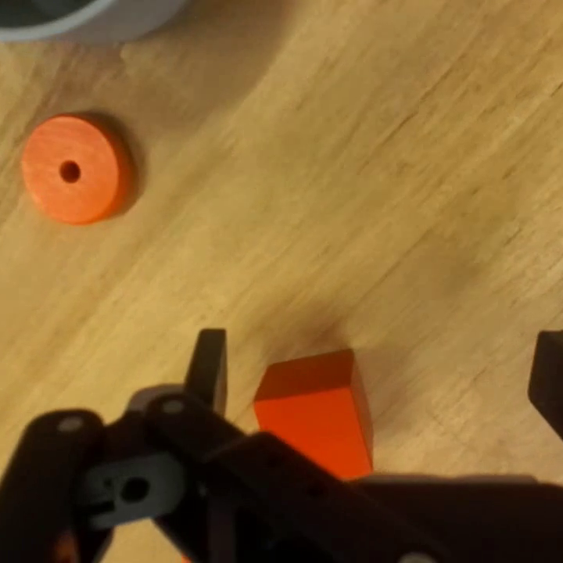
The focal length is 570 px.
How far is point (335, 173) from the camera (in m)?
0.186
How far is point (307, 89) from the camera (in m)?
0.181
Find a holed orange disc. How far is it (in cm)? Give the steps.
Location: (86, 175)
Edge pixels: (63, 115), (93, 222)
Apparent size = sqrt((93 - 63)^2 + (222 - 115)^2) = 111 px
Real size: about 3.5 cm
Distance from the camera = focal length * real size / apparent size = 570 * 3.5 / 111 = 18.0 cm
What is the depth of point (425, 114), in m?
0.177
